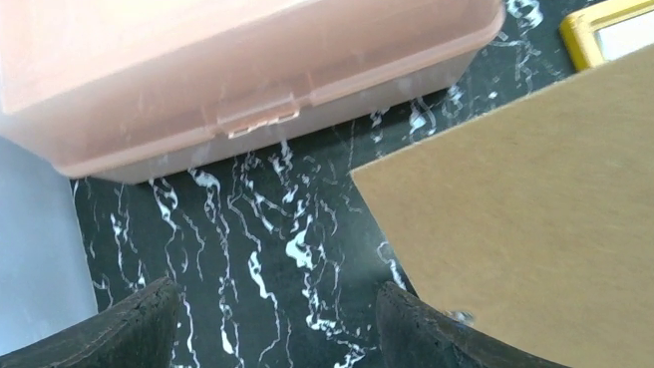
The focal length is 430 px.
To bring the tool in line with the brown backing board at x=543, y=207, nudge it right.
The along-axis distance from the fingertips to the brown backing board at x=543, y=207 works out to 1.2 centimeters.
